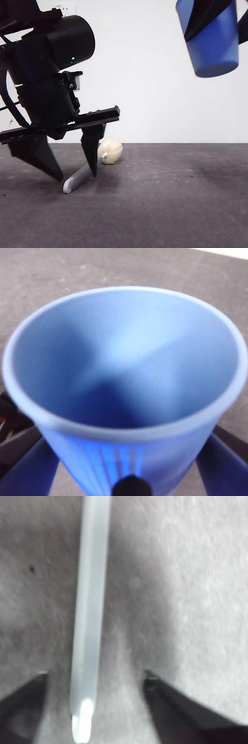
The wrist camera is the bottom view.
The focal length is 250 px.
Input: how far in front of the tool tip is the handle at x=89, y=617, along the approach
No need to be exact.
Output: 3 centimeters
